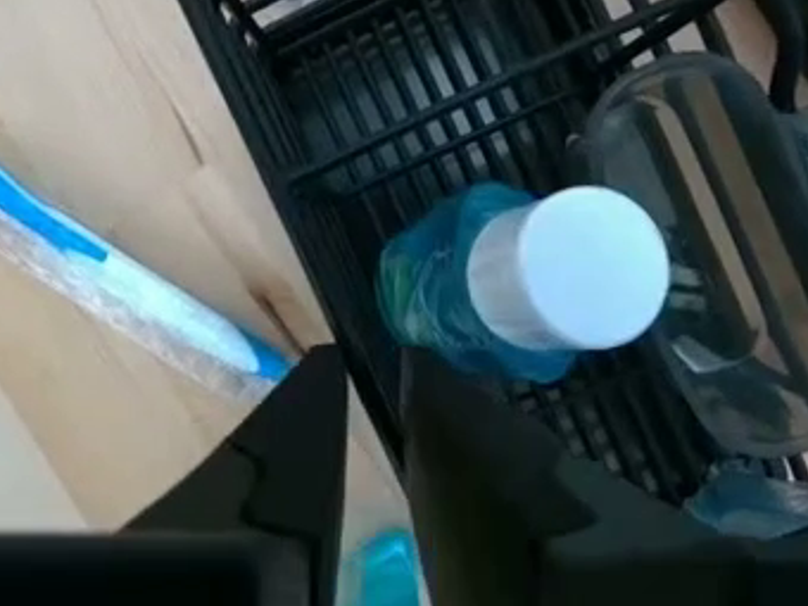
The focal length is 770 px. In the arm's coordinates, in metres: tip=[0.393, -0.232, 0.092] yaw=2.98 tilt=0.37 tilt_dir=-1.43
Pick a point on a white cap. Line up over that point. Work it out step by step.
White cap: pixel (566, 255)
Going straight down, the gripper lands at: (382, 310)
Error right in the picture ≈ 0.026 m
Error up in the picture ≈ 0.017 m
Picture right, in the arm's axes = (cos(yaw), sin(yaw)) = (cos(2.98), sin(2.98)) = (-0.987, 0.161)
Picture up, in the arm's axes = (-sin(yaw), cos(yaw)) = (-0.161, -0.987)
Move = error right · picture right + error up · picture up = 0.026 · (-0.987, 0.161) + 0.017 · (-0.161, -0.987) = (-0.028, -0.013) m
Goal = tip + move = (0.393, -0.232) + (-0.028, -0.013) = (0.365, -0.245) m
Length of the move = √((-0.028)² + (-0.013)²) = 0.031 m
Lined up already (within 0.02 m)? 0.031 ≥ 0.02, so no
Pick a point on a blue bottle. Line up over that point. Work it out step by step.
Blue bottle: pixel (524, 279)
Going straight down, the gripper lands at: (382, 310)
Error right in the picture ≈ 0.020 m
Error up in the picture ≈ 0.013 m
Picture right, in the arm's axes = (cos(yaw), sin(yaw)) = (cos(2.98), sin(2.98)) = (-0.987, 0.161)
Picture up, in the arm's axes = (-sin(yaw), cos(yaw)) = (-0.161, -0.987)
Move = error right · picture right + error up · picture up = 0.020 · (-0.987, 0.161) + 0.013 · (-0.161, -0.987) = (-0.022, -0.010) m
Goal = tip + move = (0.393, -0.232) + (-0.022, -0.010) = (0.371, -0.242) m
Length of the move = √((-0.022)² + (-0.010)²) = 0.024 m
Lined up already (within 0.02 m)? 0.024 ≥ 0.02, so no
